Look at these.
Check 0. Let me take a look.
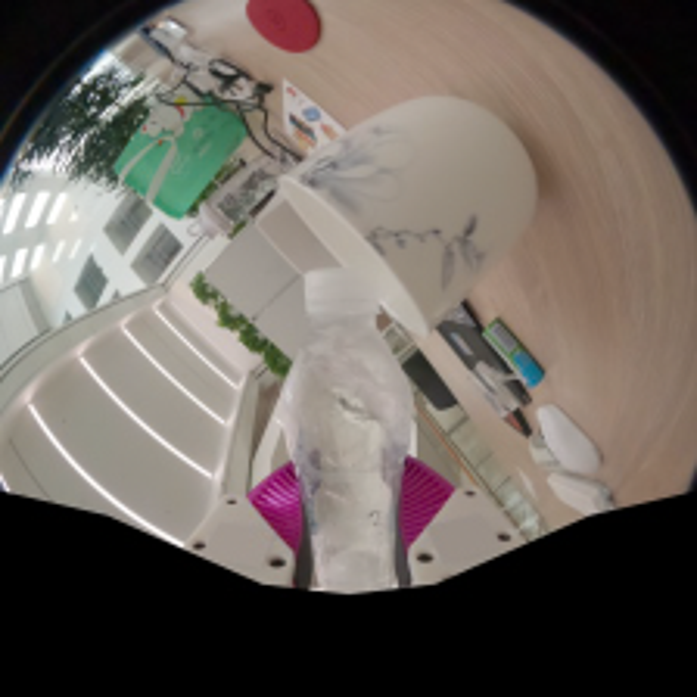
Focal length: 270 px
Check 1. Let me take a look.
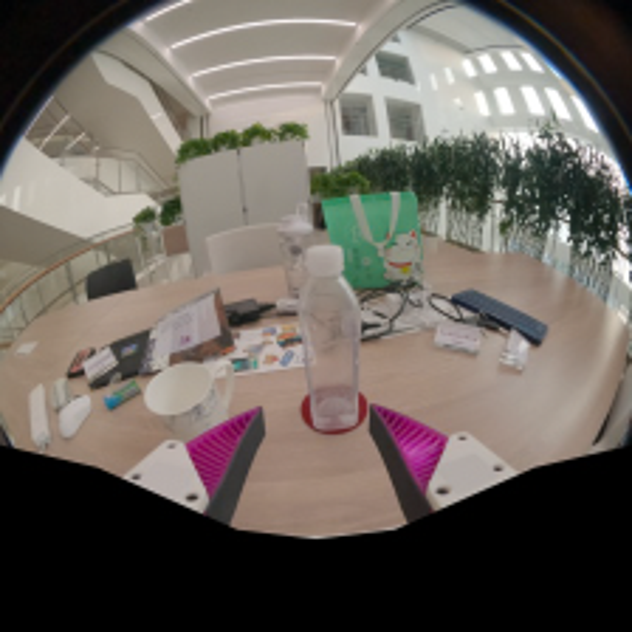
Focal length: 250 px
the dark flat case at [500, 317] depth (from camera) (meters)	0.44
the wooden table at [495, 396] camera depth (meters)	0.28
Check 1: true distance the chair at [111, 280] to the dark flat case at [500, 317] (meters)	1.93
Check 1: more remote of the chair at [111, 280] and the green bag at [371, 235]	chair
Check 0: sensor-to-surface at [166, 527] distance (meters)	2.74
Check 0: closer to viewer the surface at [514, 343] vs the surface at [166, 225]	surface at [514, 343]
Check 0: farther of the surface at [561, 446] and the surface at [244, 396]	surface at [244, 396]
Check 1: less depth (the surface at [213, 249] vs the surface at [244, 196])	surface at [213, 249]
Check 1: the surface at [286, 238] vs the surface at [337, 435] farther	surface at [286, 238]
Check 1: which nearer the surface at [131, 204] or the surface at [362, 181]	surface at [362, 181]
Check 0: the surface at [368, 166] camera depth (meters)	0.06
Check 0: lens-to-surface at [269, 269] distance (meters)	2.64
